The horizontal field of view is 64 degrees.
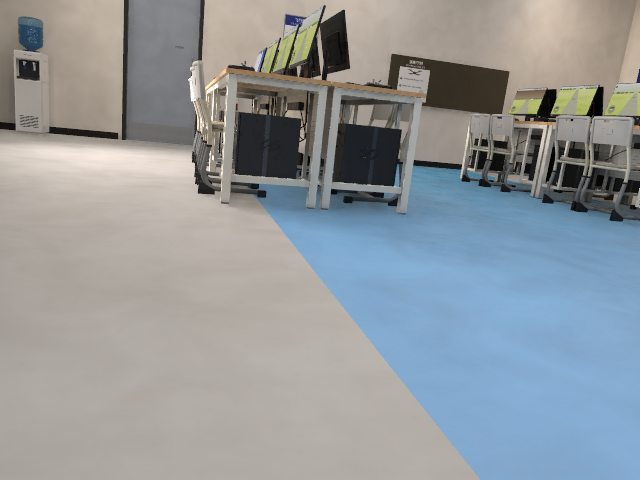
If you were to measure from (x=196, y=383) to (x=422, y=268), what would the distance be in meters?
1.213

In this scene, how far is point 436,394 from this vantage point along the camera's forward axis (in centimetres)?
104.2

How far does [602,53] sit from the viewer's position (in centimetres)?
849.5

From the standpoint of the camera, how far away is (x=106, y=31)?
259.85 inches

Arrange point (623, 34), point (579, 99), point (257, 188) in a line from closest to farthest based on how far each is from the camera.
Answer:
point (257, 188) < point (579, 99) < point (623, 34)

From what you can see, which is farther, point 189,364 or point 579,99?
point 579,99

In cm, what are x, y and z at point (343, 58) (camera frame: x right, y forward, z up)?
(14.3, 310.0, 110.7)

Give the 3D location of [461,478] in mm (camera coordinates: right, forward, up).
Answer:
(221, 794, -372)

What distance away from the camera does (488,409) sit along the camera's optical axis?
1005mm

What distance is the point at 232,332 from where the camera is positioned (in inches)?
48.52

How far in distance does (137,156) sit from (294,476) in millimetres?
4764

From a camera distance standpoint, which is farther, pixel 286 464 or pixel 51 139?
pixel 51 139

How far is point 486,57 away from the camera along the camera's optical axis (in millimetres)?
7997

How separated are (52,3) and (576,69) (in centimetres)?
789.3

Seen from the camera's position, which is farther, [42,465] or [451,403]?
[451,403]

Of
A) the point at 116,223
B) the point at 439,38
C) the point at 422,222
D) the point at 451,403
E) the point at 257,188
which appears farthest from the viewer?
the point at 439,38

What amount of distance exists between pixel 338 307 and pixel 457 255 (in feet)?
3.257

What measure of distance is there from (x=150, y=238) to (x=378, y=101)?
222.1 centimetres

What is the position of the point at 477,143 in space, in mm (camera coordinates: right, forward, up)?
(1948, 6289, 1194)

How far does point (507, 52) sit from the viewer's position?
8.065m

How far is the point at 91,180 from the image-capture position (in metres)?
3.268

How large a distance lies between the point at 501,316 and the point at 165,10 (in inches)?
262.00

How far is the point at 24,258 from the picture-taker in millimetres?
1611
